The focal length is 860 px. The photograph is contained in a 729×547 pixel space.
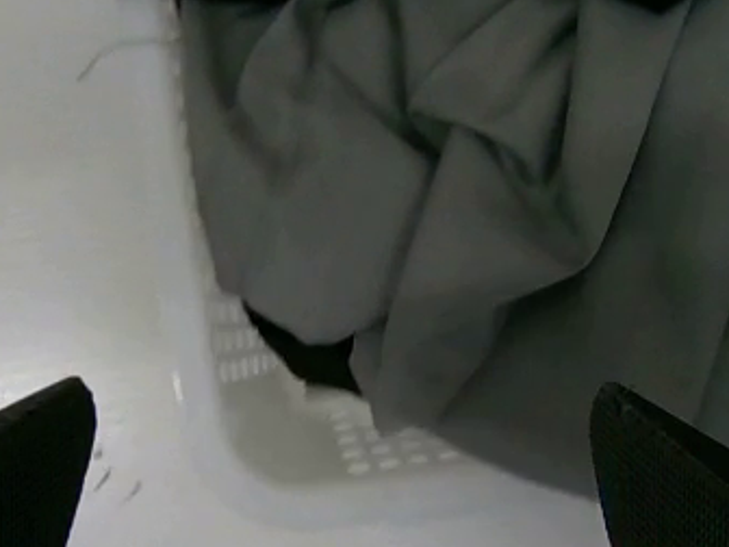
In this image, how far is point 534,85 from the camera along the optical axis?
0.283 m

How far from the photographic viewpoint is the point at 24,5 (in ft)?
1.224

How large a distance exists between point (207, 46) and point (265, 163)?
0.044m

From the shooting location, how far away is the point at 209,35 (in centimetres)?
28.6

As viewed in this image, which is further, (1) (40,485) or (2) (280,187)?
(2) (280,187)

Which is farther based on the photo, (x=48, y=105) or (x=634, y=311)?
(x=48, y=105)

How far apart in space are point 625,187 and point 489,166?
45mm

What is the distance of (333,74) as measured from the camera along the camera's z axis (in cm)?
29.0

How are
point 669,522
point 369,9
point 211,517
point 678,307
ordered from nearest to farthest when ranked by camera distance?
point 669,522 → point 678,307 → point 369,9 → point 211,517

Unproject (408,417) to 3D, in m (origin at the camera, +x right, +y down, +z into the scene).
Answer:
(0.015, 0.048, 0.283)

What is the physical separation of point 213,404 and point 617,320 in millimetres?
133

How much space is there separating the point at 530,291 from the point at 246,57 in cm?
12.3

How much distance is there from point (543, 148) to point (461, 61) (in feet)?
0.132

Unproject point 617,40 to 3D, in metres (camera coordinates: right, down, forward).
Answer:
(0.083, -0.076, 0.278)

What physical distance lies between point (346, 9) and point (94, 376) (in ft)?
0.615

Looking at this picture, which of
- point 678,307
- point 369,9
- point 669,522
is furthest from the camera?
point 369,9

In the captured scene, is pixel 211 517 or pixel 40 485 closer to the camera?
pixel 40 485

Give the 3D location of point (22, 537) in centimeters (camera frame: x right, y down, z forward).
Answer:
(-4.8, 3.7, 11.9)

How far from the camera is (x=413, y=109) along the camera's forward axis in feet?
0.949

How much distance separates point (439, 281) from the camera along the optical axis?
0.913ft

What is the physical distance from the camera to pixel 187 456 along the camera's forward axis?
367mm

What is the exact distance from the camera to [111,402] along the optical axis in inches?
14.39

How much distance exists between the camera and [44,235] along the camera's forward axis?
14.46 inches
